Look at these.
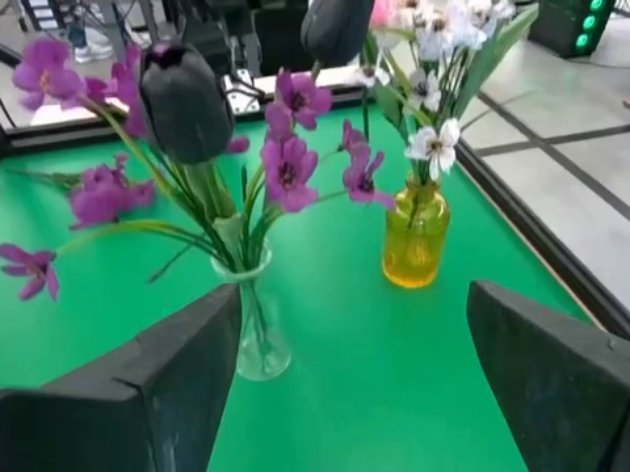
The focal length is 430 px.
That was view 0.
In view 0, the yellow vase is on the right.
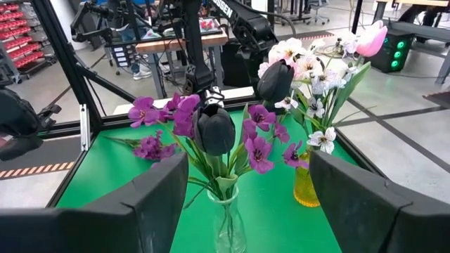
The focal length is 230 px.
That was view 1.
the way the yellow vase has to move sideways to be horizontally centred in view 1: left.
